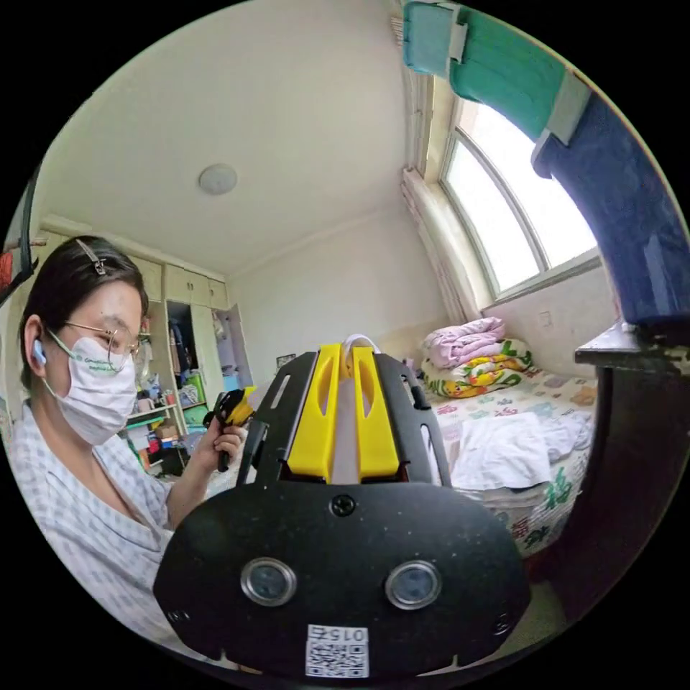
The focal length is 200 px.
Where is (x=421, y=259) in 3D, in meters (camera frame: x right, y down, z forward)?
(1.126, -1.309, 2.591)

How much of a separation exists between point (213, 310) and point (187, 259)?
3.279 ft

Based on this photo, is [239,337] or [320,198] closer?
[320,198]

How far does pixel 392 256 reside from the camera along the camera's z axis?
8.916ft

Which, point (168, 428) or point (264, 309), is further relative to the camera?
point (264, 309)

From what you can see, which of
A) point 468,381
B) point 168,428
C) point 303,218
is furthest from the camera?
point 303,218

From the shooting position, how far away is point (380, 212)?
9.010 feet

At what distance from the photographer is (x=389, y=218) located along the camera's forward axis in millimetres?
2707

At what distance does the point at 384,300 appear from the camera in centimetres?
276.7

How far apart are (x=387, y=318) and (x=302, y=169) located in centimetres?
218.1

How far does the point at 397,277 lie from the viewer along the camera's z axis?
2707 mm

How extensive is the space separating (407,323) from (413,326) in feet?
0.287

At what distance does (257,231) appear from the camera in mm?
2615

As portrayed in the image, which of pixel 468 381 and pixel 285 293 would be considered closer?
pixel 468 381

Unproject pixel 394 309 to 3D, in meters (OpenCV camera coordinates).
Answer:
(0.732, -0.584, 2.721)

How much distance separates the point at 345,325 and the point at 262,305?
4.941 ft

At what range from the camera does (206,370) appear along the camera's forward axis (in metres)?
2.684

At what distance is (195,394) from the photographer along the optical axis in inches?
94.64

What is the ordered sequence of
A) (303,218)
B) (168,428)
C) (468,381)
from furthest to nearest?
1. (303,218)
2. (168,428)
3. (468,381)

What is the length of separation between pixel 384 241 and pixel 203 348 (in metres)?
3.182

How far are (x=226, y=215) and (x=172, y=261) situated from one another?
3.852 feet

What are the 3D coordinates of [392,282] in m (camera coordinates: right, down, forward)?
(0.708, -0.982, 2.732)

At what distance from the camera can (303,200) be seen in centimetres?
227.3
